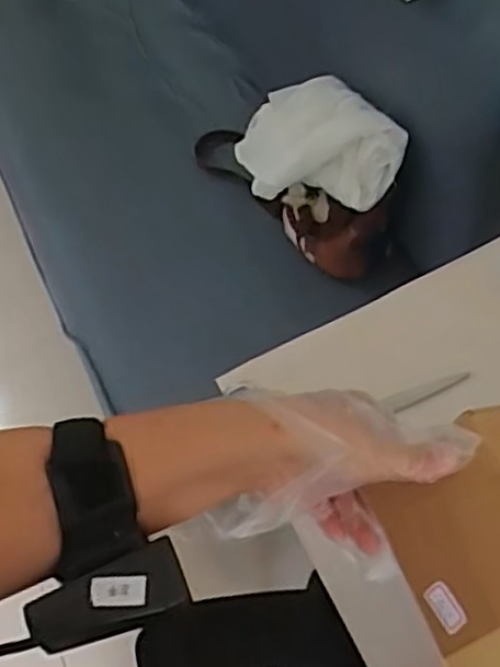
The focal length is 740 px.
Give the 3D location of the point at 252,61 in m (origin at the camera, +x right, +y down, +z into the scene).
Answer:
(0.005, -0.555, 1.464)

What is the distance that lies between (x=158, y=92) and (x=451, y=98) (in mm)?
837

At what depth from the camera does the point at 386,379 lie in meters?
0.643

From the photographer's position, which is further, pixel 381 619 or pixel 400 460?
pixel 381 619

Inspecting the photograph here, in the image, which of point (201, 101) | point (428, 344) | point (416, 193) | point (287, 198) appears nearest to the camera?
point (428, 344)

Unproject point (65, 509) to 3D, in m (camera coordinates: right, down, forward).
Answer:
(-0.083, 0.079, 0.355)

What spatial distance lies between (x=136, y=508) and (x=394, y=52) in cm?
89.6

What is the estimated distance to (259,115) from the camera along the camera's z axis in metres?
1.097

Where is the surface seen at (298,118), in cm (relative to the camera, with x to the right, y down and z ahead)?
(7.0, -30.7, 103.1)

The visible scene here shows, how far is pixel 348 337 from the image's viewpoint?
67.2 cm

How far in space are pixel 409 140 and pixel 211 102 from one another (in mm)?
674

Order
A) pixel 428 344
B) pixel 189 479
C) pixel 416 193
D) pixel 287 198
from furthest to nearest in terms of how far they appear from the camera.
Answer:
pixel 287 198 → pixel 416 193 → pixel 428 344 → pixel 189 479

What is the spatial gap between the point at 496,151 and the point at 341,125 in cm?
20.9

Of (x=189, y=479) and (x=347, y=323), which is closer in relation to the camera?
(x=189, y=479)

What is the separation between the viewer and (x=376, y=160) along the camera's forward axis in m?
0.952

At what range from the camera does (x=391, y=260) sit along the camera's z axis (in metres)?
1.121

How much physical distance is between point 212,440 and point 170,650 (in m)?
0.122

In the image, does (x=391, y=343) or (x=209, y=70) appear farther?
(x=209, y=70)

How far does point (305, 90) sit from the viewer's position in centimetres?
105.7

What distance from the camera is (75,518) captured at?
358 mm

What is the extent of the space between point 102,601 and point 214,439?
8.7 cm

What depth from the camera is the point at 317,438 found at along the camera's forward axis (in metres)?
0.392

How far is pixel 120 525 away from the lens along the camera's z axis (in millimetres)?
368
